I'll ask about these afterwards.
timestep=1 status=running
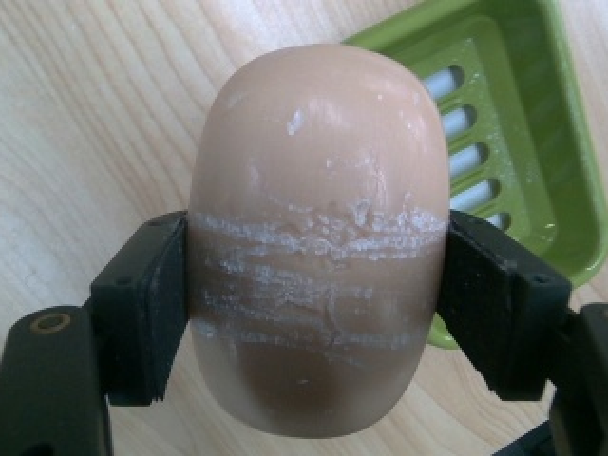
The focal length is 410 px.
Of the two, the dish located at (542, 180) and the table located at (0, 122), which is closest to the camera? the table
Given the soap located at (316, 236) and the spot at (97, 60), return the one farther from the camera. the spot at (97, 60)
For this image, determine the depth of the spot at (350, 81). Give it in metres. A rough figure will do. 0.07 meters
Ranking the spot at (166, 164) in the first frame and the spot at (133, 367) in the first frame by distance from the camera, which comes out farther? the spot at (166, 164) in the first frame
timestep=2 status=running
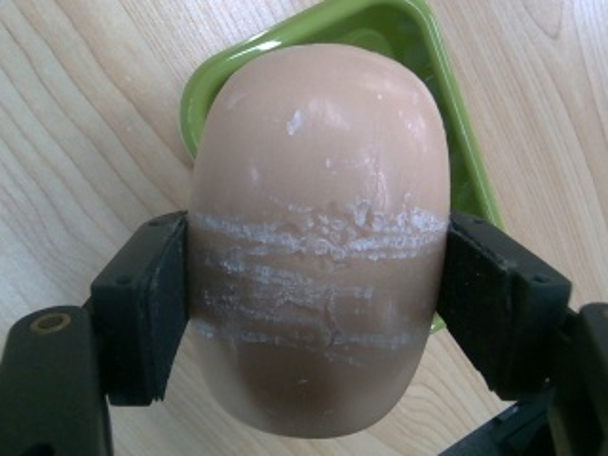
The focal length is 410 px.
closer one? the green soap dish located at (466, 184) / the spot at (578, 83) the green soap dish located at (466, 184)
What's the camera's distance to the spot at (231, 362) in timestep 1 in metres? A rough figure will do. 0.08 meters
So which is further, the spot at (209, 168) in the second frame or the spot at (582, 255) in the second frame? the spot at (582, 255) in the second frame
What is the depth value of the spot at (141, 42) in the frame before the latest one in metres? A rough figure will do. 0.16 meters
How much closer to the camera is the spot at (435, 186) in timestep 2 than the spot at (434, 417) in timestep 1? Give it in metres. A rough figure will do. 0.14 meters
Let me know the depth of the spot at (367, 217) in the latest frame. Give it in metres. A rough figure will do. 0.07 meters
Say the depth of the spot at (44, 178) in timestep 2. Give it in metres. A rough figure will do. 0.16 meters
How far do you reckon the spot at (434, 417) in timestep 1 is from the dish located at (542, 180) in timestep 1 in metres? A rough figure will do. 0.13 meters
